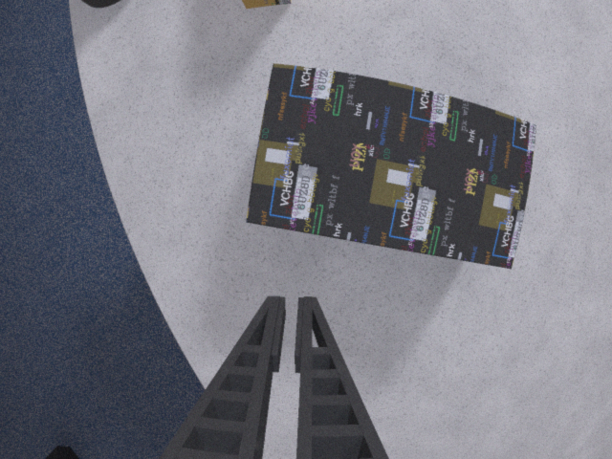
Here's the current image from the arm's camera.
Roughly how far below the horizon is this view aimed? 80°
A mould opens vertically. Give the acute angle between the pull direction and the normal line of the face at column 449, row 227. 0°
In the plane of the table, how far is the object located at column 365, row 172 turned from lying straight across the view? 10°
